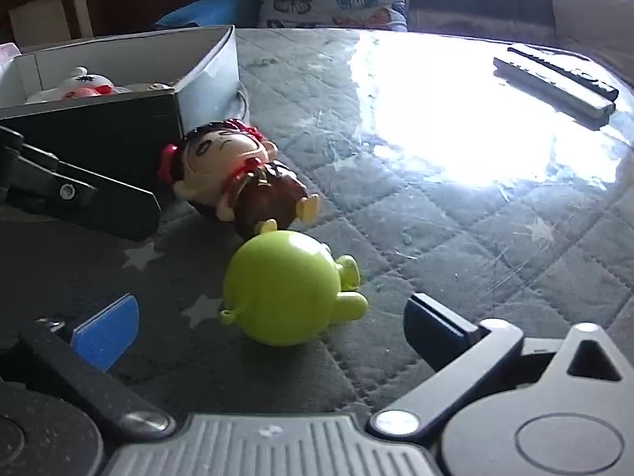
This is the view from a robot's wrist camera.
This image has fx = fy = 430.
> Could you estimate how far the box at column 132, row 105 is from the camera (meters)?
About 0.258 m.
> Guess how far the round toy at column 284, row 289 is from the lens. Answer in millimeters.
About 160 mm.
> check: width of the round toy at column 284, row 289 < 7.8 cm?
Yep.
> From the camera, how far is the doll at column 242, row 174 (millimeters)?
About 226 mm.
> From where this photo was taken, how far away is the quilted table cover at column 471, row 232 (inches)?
About 9.3 in.
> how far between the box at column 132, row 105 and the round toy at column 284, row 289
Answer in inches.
About 6.4 in.
